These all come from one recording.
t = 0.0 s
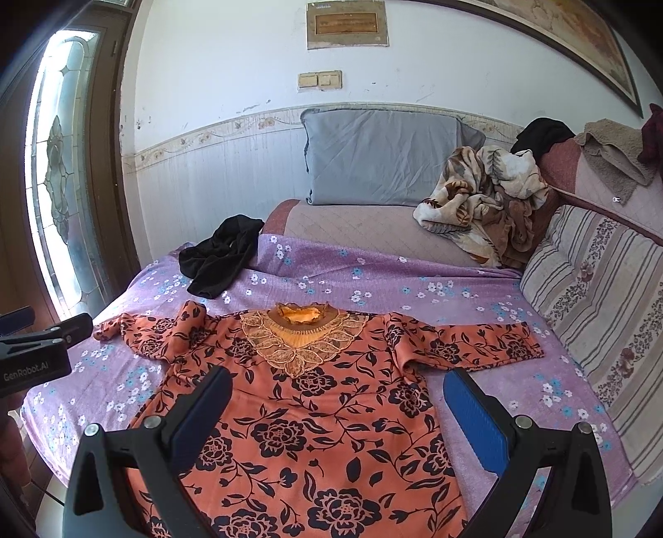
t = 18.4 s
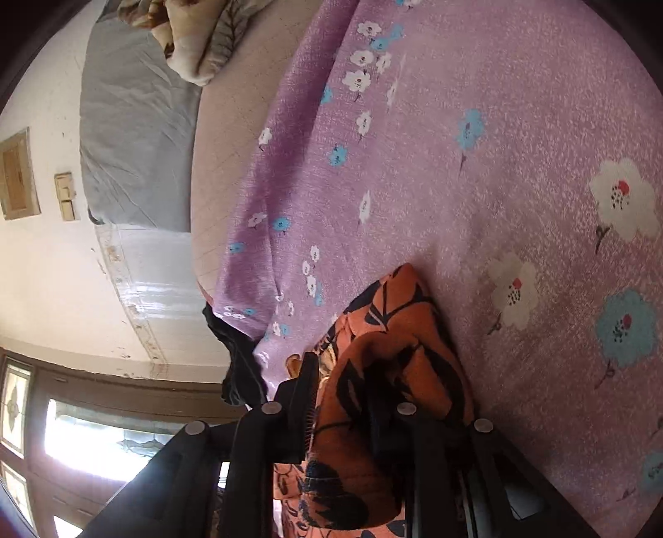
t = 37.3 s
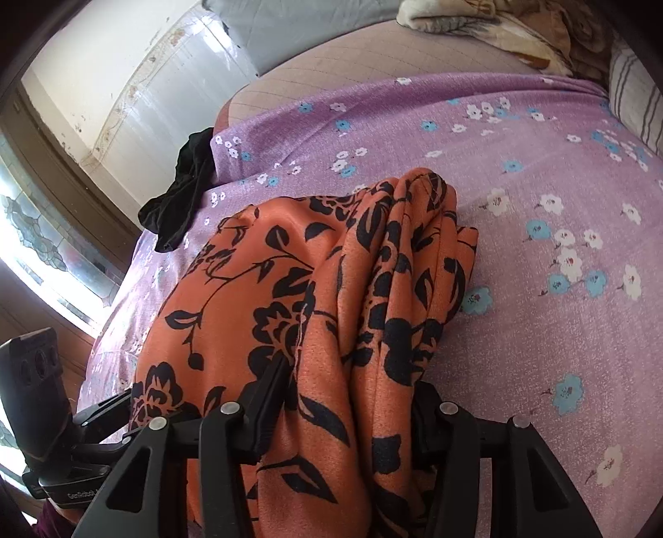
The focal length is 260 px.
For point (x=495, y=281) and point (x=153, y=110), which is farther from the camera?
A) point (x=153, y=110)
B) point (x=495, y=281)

A) point (x=153, y=110)

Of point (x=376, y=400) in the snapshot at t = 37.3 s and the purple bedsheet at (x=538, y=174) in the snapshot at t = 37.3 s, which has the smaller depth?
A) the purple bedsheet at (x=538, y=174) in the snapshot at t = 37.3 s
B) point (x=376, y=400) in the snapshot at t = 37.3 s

B) point (x=376, y=400) in the snapshot at t = 37.3 s

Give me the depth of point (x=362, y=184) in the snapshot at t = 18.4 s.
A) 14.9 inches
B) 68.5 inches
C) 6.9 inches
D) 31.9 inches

C) 6.9 inches

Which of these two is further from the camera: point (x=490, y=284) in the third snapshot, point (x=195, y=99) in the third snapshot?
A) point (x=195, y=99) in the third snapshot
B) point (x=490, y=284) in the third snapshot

A) point (x=195, y=99) in the third snapshot

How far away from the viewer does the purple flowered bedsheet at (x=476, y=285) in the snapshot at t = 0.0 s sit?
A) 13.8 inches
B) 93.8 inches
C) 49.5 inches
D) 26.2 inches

D) 26.2 inches

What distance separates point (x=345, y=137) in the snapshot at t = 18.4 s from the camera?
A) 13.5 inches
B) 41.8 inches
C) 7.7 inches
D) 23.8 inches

C) 7.7 inches

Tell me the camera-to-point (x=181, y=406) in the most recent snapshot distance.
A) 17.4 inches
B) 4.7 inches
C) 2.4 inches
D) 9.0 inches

B) 4.7 inches

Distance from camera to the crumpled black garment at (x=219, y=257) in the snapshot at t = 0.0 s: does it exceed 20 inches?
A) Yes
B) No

A) Yes

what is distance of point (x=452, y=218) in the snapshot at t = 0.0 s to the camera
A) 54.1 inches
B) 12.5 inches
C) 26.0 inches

C) 26.0 inches

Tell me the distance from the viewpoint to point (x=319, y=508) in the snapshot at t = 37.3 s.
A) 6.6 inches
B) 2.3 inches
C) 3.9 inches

B) 2.3 inches

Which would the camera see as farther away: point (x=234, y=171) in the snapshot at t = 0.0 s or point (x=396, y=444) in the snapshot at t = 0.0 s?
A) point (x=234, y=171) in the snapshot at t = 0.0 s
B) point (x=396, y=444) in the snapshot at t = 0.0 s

A) point (x=234, y=171) in the snapshot at t = 0.0 s

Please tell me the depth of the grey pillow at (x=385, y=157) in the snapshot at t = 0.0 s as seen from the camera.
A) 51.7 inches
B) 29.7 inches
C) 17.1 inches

B) 29.7 inches

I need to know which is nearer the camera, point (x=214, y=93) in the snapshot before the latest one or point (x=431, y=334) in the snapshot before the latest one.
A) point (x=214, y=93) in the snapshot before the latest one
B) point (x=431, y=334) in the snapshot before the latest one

B) point (x=431, y=334) in the snapshot before the latest one

